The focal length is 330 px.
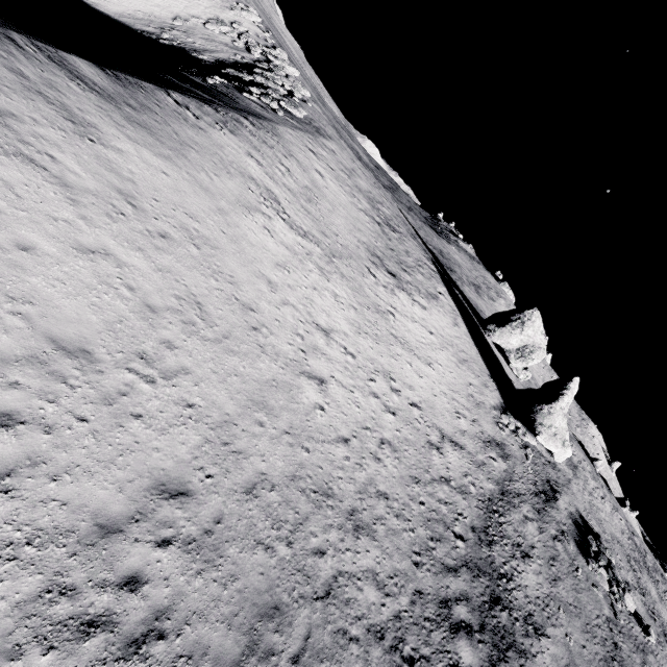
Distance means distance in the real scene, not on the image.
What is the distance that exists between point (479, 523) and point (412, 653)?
355 inches

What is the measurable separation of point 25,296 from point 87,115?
765cm

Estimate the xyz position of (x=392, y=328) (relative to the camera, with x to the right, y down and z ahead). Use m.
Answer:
(4.12, -0.33, 23.33)

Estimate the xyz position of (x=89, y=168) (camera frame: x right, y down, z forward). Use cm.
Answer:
(-760, -514, 1038)

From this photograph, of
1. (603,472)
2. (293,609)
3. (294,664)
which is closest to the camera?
(294,664)

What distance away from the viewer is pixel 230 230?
14.8m

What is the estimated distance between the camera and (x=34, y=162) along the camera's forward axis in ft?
29.8

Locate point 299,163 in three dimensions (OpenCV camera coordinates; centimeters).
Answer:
(-246, -1237, 2420)

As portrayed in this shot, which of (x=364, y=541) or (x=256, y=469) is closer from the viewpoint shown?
(x=256, y=469)

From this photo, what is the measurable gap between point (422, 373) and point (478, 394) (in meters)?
8.05

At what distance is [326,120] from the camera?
137 feet

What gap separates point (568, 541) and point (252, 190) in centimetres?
3118

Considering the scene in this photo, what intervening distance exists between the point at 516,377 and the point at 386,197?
28653 millimetres

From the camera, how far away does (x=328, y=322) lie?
59.0ft

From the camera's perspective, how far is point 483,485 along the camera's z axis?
2103 centimetres

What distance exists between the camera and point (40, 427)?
6773mm

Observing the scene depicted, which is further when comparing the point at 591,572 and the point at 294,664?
the point at 591,572

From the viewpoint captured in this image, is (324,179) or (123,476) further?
(324,179)

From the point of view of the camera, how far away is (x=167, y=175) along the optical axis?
13.1 meters

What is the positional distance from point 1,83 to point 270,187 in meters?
11.5

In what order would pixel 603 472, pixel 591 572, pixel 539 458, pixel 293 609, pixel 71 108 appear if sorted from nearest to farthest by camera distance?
pixel 293 609, pixel 71 108, pixel 591 572, pixel 539 458, pixel 603 472

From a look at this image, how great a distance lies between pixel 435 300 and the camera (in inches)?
1313

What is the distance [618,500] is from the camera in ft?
213
